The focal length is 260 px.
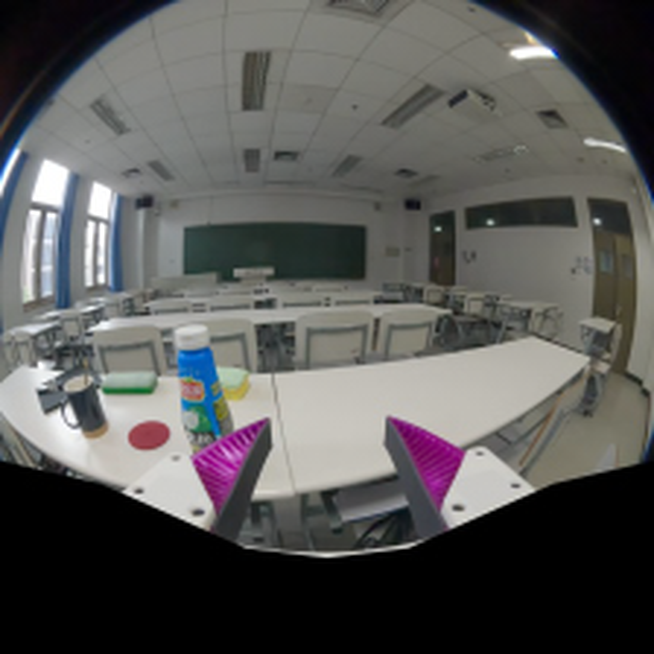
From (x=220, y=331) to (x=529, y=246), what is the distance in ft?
16.686

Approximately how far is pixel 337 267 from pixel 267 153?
131.04 inches

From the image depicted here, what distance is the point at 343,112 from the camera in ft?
8.145

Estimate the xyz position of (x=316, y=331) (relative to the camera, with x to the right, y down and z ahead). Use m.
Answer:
(-0.057, 0.028, 1.392)

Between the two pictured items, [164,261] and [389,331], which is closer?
[389,331]

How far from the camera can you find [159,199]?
16.941ft

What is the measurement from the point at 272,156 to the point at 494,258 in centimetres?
489.9

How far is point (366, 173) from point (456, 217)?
2.525 metres

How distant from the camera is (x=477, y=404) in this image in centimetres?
46.6

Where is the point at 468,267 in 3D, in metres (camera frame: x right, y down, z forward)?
(3.312, -1.386, 5.235)

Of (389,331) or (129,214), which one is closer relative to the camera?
(389,331)

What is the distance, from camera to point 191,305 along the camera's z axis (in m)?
2.204

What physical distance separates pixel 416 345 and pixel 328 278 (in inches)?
192.74

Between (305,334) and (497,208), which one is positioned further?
(497,208)

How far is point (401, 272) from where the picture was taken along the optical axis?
7134 mm

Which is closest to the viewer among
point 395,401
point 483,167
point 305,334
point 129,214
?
point 395,401

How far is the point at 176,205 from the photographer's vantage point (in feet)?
17.528

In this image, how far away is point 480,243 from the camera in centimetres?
477.2

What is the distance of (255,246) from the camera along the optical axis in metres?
5.808

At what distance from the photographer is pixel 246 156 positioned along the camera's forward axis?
3.831 meters

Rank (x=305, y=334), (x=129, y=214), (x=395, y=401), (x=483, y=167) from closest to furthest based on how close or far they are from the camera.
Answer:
(x=395, y=401)
(x=305, y=334)
(x=483, y=167)
(x=129, y=214)

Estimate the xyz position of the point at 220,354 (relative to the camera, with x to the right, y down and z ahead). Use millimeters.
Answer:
(-516, 137, 1155)

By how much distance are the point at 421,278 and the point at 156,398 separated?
7370 mm
